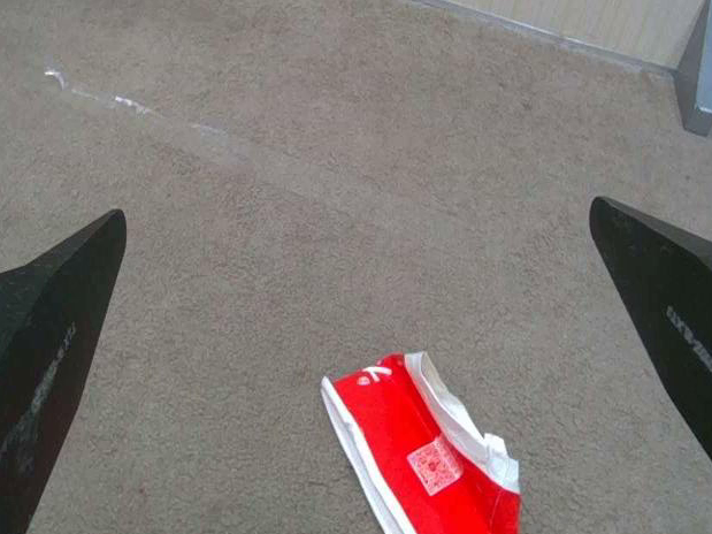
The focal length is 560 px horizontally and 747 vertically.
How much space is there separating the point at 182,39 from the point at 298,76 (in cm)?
16.8

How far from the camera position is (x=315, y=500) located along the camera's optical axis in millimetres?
415

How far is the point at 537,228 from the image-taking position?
64.1 cm

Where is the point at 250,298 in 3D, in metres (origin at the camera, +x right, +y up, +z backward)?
(-0.097, -0.021, -0.510)

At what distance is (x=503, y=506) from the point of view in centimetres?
39.3

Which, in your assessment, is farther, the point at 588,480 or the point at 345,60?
the point at 345,60

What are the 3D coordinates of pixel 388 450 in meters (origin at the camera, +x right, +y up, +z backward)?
(0.022, -0.101, -0.427)

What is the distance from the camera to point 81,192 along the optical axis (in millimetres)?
544

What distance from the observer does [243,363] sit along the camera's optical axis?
1.540 feet

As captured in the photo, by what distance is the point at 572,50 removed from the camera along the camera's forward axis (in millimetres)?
925

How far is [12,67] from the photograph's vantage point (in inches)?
25.34

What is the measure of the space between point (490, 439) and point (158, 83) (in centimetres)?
51.0

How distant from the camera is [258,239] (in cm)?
55.4

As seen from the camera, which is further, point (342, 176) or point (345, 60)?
point (345, 60)

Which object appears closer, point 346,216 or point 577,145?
point 346,216

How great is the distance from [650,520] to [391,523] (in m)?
0.207

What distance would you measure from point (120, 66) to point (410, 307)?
0.438 m
